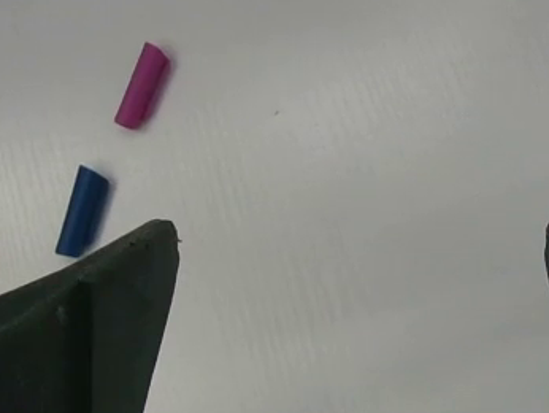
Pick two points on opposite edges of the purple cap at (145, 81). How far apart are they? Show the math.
True span: about 4.1 cm
Edges: (127, 128), (159, 48)
Span in the image = sqrt((159 - 127)^2 + (128 - 48)^2) = 86 px
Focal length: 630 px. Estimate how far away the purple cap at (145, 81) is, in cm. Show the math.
Distance from the camera = focal length * true span / span in the image = 630 * 4.1 / 86 = 30.0 cm
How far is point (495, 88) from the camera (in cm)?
30.2
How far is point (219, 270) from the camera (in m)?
0.284
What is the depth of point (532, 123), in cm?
29.8
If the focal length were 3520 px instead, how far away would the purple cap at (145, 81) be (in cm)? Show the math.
Distance from the camera = focal length * true span / span in the image = 3520 * 4.1 / 86 = 167.8 cm
